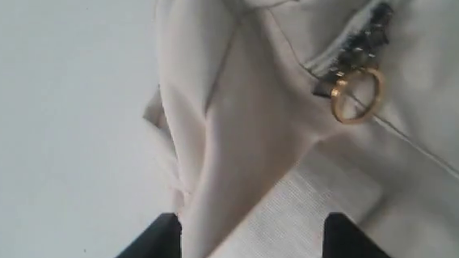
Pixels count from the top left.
fingertip distance (the bag at pixel x=428, y=200)	134 millimetres
